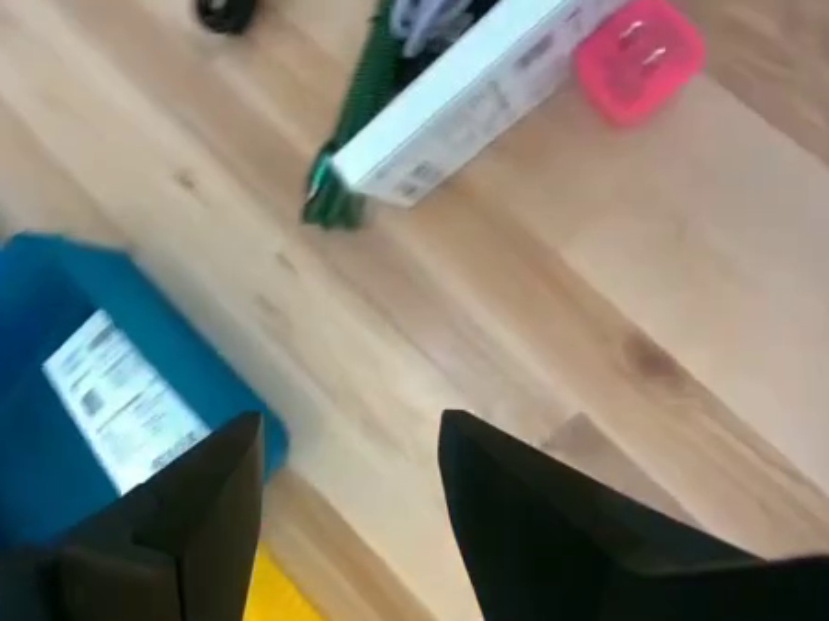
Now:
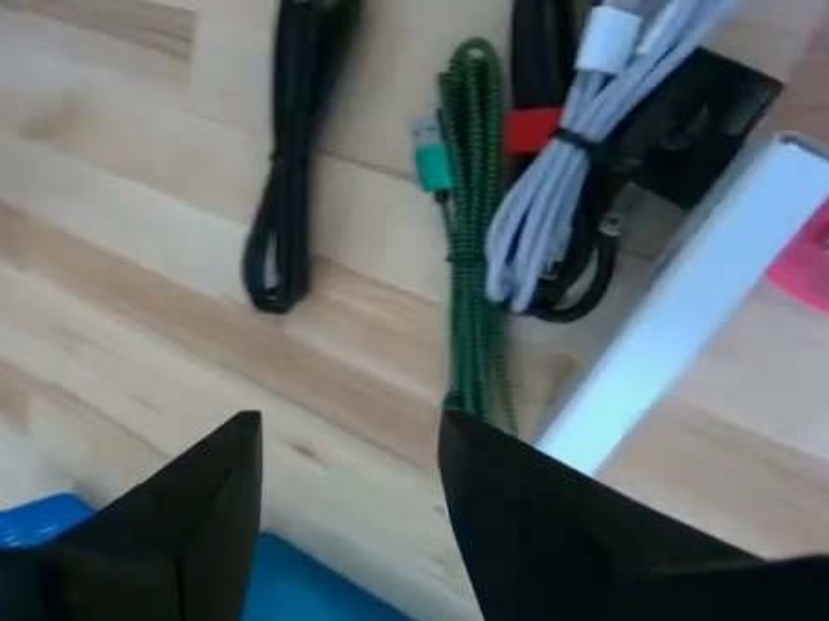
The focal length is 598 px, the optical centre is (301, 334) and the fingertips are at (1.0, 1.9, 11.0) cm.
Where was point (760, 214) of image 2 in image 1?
out of view
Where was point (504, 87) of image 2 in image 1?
out of view
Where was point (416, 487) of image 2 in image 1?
[265, 232]
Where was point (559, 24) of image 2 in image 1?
out of view
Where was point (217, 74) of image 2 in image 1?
out of view
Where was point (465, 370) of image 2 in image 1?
[348, 120]
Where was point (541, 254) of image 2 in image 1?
[439, 3]
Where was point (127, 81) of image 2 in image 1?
out of view
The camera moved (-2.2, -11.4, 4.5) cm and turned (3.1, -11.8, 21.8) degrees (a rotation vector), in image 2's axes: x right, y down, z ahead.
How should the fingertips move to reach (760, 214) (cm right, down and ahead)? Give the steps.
Match in image 1: out of view, so can't triangulate
Depth by eye ≈ 12.4 cm
Right of the camera ≈ 9.7 cm
Down from the camera ≈ -2.5 cm
From the fingertips = (right, down, depth) − fingertips = (9.7, -2.5, 12.4) − (1.0, 1.9, 11.0) = (8.7, -4.4, 1.4) cm
Would closing now pinch that exact spot? no
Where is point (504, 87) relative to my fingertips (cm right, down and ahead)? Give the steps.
Match in image 1: out of view, so can't triangulate
Depth by eye ≈ 21.4 cm
Right of the camera ≈ 7.3 cm
Down from the camera ≈ -9.0 cm
From the fingertips = (right, down, depth) − fingertips = (7.3, -9.0, 21.4) − (1.0, 1.9, 11.0) = (6.3, -10.9, 10.4) cm
Would closing now pinch that exact spot? no
